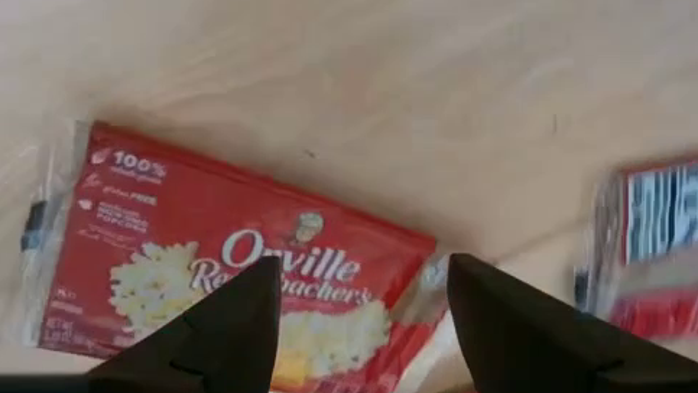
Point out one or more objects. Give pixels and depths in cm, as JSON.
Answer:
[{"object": "red popcorn bag", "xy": [192, 223], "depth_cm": 15.9}]

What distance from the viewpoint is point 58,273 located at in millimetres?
158

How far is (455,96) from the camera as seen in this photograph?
0.170 metres

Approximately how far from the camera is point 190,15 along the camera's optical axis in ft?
0.458

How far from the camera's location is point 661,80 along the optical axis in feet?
0.604

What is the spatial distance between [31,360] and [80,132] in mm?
109

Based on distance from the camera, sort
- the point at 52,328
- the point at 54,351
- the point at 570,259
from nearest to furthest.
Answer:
the point at 52,328 → the point at 54,351 → the point at 570,259

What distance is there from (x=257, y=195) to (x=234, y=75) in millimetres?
41

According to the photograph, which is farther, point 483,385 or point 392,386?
point 392,386

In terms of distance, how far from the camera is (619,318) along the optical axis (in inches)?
9.10

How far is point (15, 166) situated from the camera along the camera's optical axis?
0.150 metres

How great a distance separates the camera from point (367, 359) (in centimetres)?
21.2

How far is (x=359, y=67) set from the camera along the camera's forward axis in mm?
158

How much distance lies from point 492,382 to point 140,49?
0.434 feet

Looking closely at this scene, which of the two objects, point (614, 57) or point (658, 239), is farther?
point (658, 239)

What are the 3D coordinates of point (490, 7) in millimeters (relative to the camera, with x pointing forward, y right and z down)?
(157, 47, -63)

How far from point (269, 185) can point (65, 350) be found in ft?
0.344

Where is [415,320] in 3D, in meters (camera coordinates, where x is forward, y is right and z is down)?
(0.206, 0.029, 0.054)
